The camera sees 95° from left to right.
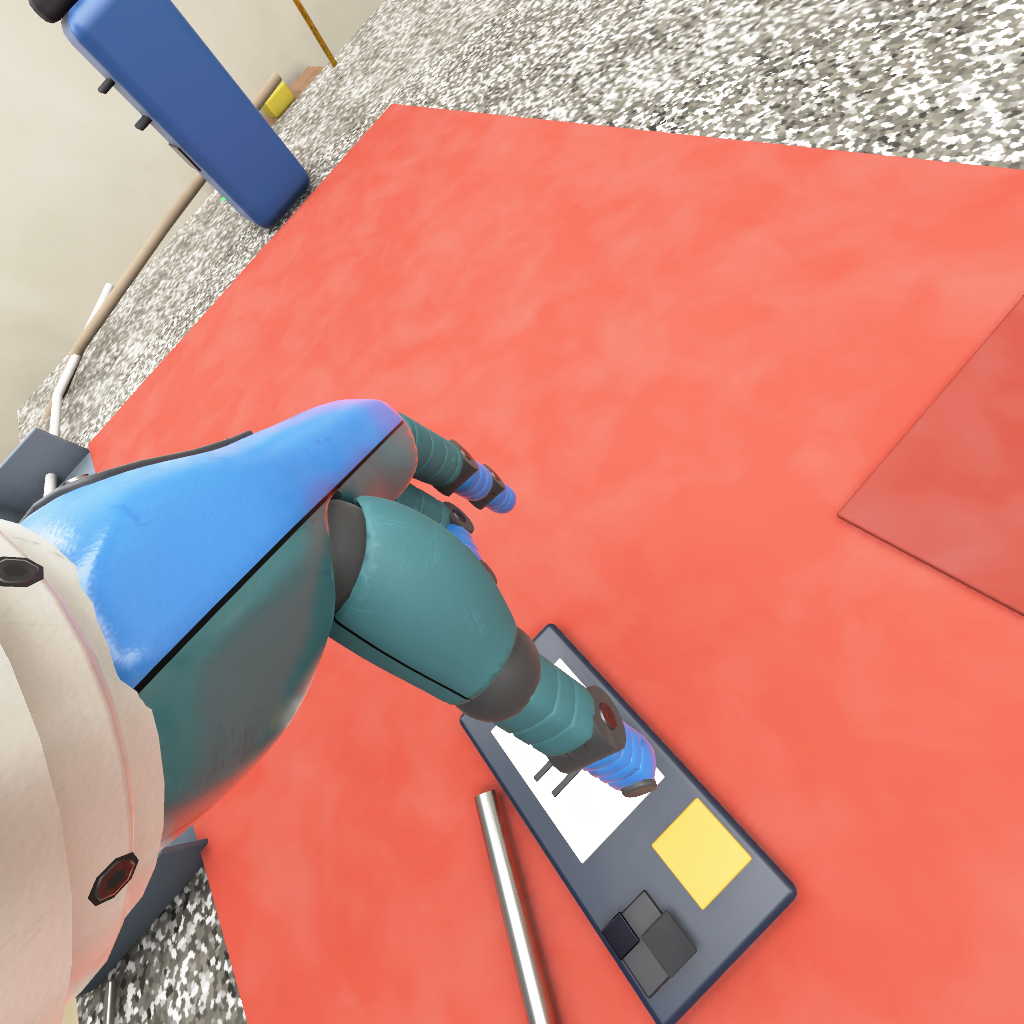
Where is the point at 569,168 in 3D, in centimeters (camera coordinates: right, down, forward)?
(5.4, -32.1, 43.8)

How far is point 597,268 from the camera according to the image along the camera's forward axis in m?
0.37

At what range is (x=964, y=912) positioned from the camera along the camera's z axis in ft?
0.56

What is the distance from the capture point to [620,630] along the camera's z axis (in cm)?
25.9

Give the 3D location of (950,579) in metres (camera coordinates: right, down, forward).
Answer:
(0.195, 0.030, 0.208)

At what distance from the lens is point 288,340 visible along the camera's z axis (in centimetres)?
53.4

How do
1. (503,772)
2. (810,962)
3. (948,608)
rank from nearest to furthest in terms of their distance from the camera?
(810,962)
(948,608)
(503,772)

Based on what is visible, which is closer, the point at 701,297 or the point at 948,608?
the point at 948,608

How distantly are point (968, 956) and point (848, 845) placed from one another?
0.04 metres

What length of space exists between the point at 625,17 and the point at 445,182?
27.3 centimetres

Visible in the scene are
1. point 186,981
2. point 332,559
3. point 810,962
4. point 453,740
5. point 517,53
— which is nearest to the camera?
point 332,559

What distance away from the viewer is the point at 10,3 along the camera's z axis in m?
1.15

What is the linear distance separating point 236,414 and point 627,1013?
0.58 metres

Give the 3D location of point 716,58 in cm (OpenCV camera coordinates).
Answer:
(18.8, -41.8, 43.1)

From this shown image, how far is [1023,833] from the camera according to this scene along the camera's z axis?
0.564ft

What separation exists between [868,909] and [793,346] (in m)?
0.27

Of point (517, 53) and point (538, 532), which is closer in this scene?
point (538, 532)

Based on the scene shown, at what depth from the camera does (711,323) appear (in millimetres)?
310

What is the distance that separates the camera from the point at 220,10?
54.06 inches

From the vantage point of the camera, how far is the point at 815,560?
0.764 ft

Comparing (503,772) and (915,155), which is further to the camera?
(915,155)

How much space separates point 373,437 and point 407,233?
505 millimetres

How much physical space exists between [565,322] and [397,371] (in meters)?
0.16
